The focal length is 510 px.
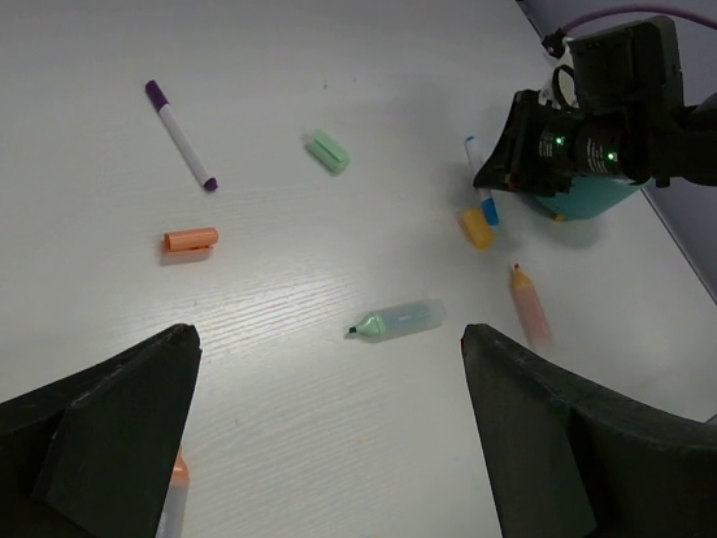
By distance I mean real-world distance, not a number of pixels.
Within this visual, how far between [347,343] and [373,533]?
5.79 inches

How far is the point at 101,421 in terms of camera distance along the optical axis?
0.301 ft

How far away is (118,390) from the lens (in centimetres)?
9.8

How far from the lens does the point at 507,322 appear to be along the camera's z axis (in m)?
0.52

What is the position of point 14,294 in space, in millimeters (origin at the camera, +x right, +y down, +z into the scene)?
(-236, 17, 341)

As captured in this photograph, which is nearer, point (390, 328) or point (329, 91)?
point (390, 328)

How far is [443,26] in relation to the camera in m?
0.72

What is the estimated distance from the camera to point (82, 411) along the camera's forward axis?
0.09 m

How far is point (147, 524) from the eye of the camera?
111mm

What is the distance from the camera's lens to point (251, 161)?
1.564 feet

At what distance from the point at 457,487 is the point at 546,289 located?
0.25m

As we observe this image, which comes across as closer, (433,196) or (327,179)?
(327,179)

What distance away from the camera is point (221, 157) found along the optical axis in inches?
18.30

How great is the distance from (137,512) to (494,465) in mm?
81

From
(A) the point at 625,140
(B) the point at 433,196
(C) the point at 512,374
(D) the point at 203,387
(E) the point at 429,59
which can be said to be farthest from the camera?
(E) the point at 429,59

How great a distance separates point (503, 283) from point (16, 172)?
0.45 meters

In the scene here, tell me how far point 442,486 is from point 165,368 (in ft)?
1.13

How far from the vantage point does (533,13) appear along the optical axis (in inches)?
35.90

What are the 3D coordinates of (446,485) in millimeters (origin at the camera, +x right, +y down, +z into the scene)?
(72, 177, 413)

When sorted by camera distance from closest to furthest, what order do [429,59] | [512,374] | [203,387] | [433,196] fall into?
[512,374]
[203,387]
[433,196]
[429,59]

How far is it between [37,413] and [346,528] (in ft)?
1.08

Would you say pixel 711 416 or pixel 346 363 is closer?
pixel 346 363

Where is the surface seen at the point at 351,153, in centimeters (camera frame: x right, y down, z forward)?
(-0.8, -12.0, 53.5)
